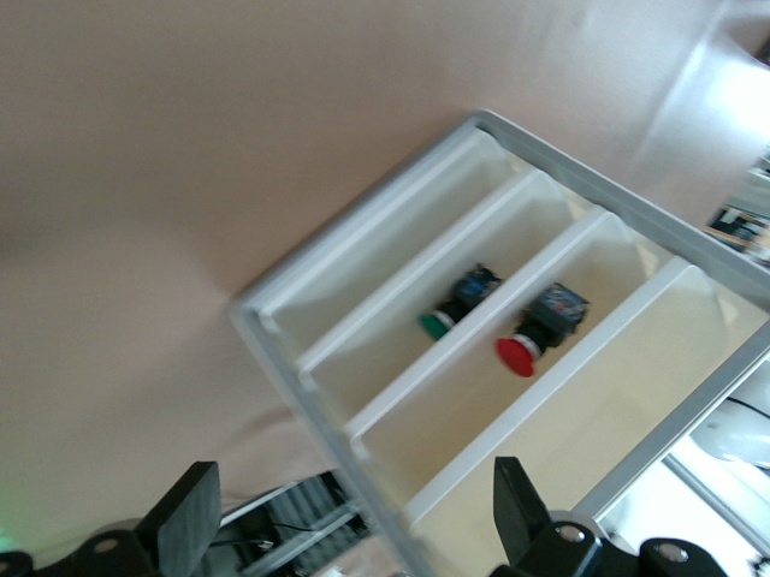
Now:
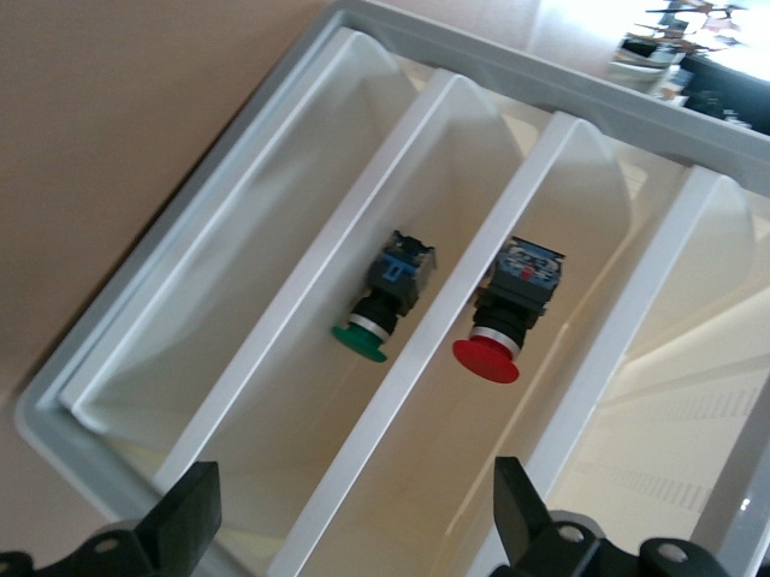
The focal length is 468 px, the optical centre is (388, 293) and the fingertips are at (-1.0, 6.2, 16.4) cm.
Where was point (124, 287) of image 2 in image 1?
[304, 253]
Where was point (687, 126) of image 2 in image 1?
[673, 229]
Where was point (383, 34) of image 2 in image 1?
[500, 136]
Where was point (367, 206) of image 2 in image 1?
[460, 240]
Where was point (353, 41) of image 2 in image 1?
[479, 136]
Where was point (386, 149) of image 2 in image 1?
[482, 207]
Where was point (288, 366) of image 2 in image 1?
[385, 330]
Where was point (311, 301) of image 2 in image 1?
[409, 291]
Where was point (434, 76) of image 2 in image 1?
[525, 168]
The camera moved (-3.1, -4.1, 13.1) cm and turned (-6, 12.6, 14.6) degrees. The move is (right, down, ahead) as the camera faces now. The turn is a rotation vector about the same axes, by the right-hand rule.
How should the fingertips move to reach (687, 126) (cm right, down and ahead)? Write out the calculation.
Match in image 1: (673, 229)
Lens distortion: small
Corrected for the turn = (673, 229) rotated by (6, -12.6, -14.6) degrees = (524, 134)
Parallax in x = 524 − 687 = -163 px
Pixels from centre = 524 − 388 = 136 px
Depth = (focal length × move right − pixels from centre × move ahead) / parallax = (468 × (-3.1) − 136 × 13.1) / (-163) = (-1450.8 − 1781.6) / (-163) = -3232.4 / (-163) = 19.8 cm
Right of the camera ≈ 12.8 cm
Down from the camera ≈ -7.2 cm
From the fingertips = (right, down, depth) − fingertips = (12.8, -7.2, 19.8) − (-1.0, 6.2, 16.4) = (13.8, -13.4, 3.4) cm
If I closed now, would that point be between the fingertips? no
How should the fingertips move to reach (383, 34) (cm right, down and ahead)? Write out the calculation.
Match in image 1: (500, 136)
Lens distortion: small
Corrected for the turn = (500, 136) rotated by (6, -12.6, -14.6) degrees = (348, 72)
Parallax in y = 72 − 34 = 38 px
Pixels from centre = 72 − 293 = -221 px
Depth = (focal length × move down − pixels from centre × move ahead) / parallax = (468 × (-4.1) − (-221) × 13.1) / 38 = (-1918.8 − (-2895.1)) / 38 = 976.3 / 38 = 25.7 cm
Right of the camera ≈ -0.3 cm
Down from the camera ≈ -14.4 cm
From the fingertips = (right, down, depth) − fingertips = (-0.3, -14.4, 25.7) − (-1.0, 6.2, 16.4) = (0.7, -20.6, 9.3) cm
If I closed now, would that point be between the fingertips? no
